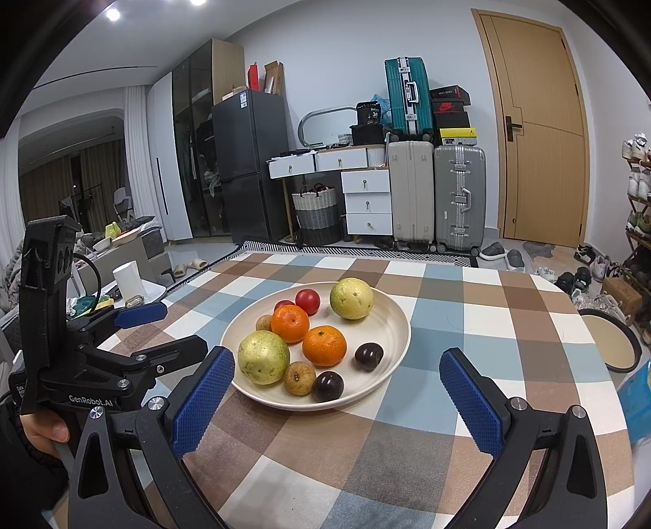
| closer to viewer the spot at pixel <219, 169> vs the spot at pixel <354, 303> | spot at pixel <354, 303> |
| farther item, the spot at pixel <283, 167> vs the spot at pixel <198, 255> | spot at pixel <198, 255> |
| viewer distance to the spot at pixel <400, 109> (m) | 1.5 |
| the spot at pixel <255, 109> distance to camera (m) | 1.8 |
